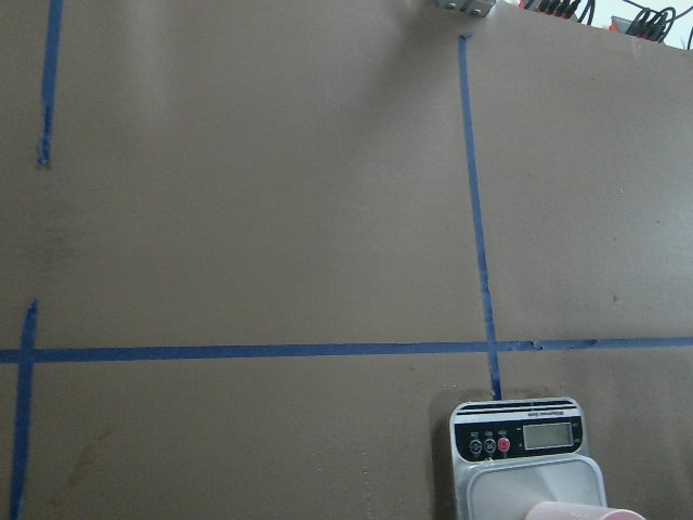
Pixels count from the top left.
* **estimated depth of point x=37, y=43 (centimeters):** 41.7
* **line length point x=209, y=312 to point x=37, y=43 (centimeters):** 26.6
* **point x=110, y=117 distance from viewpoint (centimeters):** 42.4
